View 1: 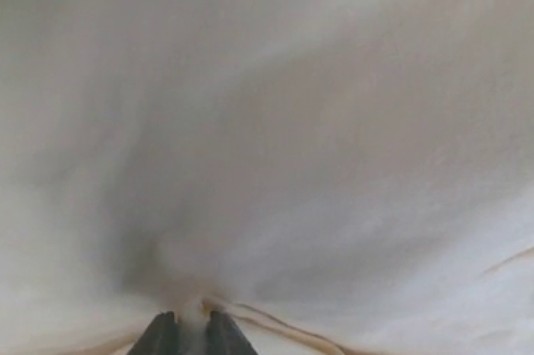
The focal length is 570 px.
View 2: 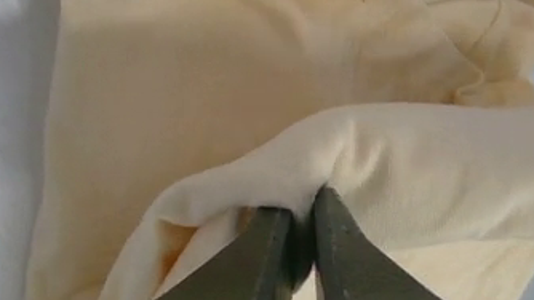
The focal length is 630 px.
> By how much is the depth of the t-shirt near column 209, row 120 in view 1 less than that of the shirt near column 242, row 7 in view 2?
4.4 inches
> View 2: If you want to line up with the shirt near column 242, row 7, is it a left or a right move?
left
